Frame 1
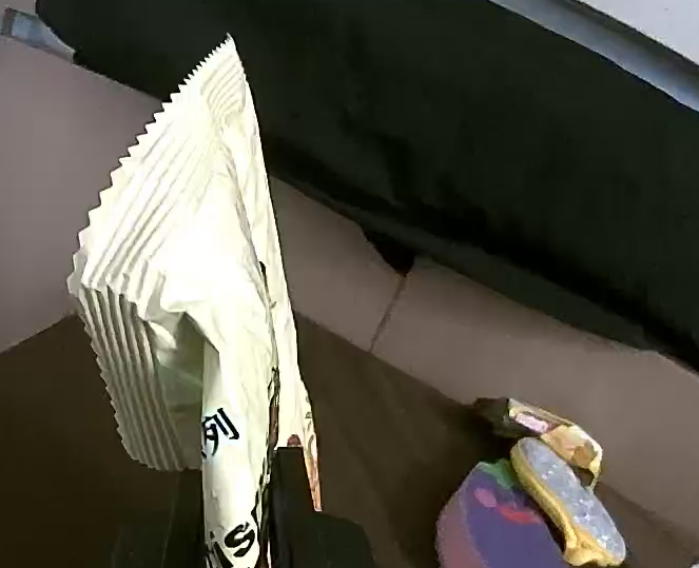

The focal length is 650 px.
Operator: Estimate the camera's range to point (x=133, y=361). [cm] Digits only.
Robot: 8.0
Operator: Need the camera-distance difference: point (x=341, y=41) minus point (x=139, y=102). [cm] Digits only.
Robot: -9.2
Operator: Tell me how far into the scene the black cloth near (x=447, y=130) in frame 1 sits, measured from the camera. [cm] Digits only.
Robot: 41.0
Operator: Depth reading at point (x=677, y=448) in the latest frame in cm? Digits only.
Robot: 44.8
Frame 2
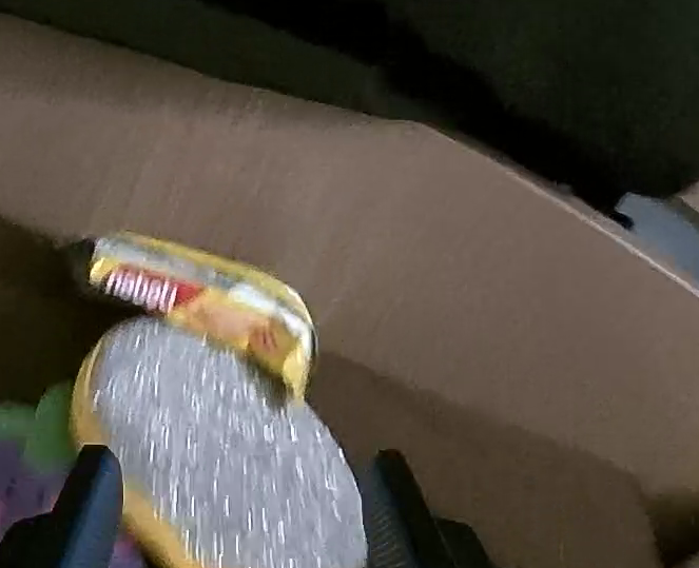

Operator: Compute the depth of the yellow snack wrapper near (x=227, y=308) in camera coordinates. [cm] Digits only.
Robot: 21.1
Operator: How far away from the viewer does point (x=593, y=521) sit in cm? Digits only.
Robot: 30.3
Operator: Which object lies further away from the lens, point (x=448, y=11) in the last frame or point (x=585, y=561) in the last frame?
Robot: point (x=585, y=561) in the last frame
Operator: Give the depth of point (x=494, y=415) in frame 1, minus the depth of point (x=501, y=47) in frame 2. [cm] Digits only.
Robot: 25.1
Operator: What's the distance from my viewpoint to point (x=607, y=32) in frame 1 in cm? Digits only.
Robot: 39.0
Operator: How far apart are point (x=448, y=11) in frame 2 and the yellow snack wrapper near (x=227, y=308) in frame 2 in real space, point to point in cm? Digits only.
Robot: 11.9
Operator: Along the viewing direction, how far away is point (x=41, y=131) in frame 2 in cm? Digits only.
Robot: 22.7
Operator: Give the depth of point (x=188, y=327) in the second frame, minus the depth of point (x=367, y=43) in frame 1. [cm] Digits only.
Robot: -20.8
